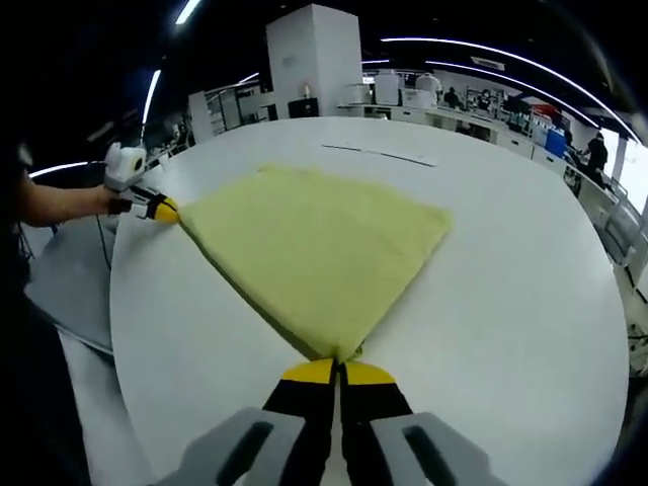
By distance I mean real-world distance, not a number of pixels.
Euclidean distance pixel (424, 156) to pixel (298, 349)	18 in
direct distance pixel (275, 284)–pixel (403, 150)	18 in
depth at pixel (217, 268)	8 in
